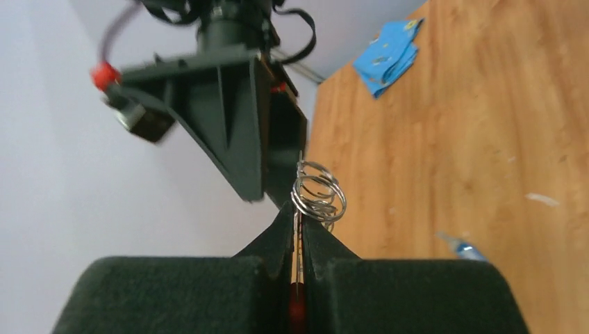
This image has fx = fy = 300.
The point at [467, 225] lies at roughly 17.6 inches from the camera.
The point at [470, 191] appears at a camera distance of 18.3 inches.
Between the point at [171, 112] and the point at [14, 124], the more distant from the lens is the point at [14, 124].
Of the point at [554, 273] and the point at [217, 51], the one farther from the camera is the point at [554, 273].
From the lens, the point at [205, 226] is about 29.6 inches away.
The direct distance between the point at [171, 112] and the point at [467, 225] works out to 17.4 inches.
